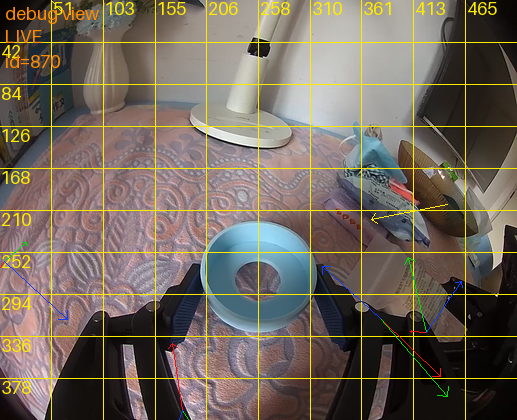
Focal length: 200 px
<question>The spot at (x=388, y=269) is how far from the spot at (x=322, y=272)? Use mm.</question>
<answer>Estimated: 81 millimetres.</answer>
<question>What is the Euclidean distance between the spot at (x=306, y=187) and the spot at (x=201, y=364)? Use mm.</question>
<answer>Estimated: 198 millimetres.</answer>
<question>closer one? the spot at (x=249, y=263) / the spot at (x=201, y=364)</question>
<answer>The spot at (x=201, y=364), I think.</answer>
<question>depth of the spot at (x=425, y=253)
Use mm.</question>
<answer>It's about 208 millimetres away.</answer>
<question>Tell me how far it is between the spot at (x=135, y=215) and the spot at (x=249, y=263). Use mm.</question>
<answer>About 97 millimetres, straight-line.</answer>
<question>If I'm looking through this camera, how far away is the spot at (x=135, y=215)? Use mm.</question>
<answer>136 millimetres.</answer>
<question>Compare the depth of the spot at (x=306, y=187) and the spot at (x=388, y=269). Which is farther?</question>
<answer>the spot at (x=306, y=187)</answer>
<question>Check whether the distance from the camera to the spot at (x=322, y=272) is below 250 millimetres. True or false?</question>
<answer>True</answer>
